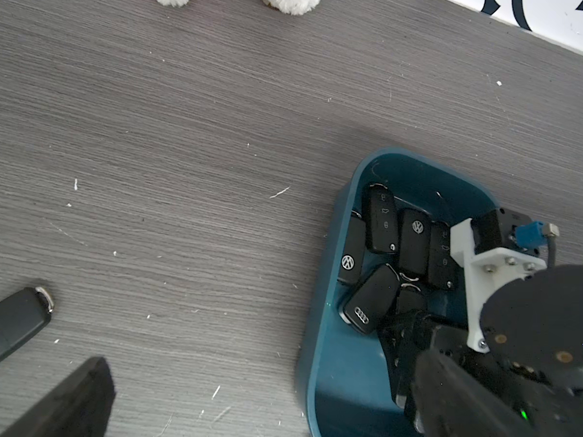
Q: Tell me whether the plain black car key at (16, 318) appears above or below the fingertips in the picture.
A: above
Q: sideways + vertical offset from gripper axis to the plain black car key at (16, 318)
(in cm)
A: 17.8 centimetres left, then 9.9 centimetres down
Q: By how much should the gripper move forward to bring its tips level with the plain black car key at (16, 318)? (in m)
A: approx. 0.113 metres
